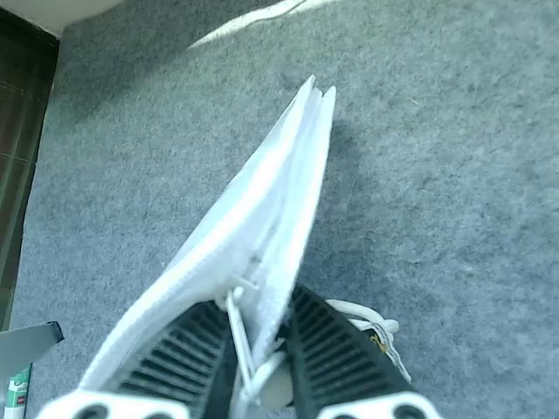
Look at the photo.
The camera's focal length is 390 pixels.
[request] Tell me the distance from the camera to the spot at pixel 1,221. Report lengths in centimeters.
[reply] 54.6 cm
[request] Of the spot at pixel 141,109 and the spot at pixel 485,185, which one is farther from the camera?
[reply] the spot at pixel 141,109
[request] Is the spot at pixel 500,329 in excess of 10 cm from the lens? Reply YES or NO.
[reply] YES
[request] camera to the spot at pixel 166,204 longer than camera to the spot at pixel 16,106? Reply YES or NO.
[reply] NO
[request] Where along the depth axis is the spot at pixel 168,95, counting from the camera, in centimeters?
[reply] 40.9 cm
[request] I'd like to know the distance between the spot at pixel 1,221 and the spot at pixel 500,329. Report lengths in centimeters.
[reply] 61.4 cm
